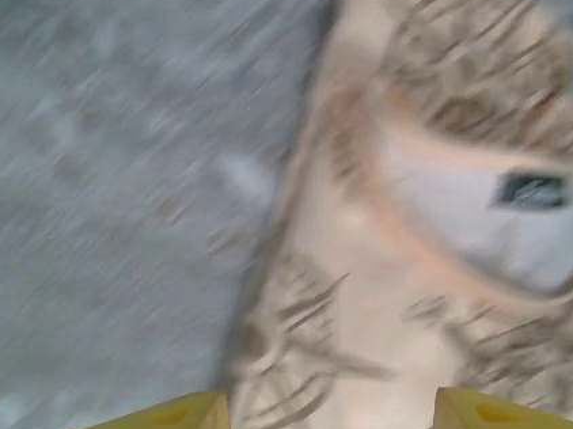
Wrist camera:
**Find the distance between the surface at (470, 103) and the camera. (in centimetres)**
About 24.7 centimeters

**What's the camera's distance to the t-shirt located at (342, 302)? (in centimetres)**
About 22.5 centimeters

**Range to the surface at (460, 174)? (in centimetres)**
About 21.6 centimeters

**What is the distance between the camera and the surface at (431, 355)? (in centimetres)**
About 23.7 centimeters

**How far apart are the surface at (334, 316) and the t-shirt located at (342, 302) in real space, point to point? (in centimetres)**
About 0.7 centimeters

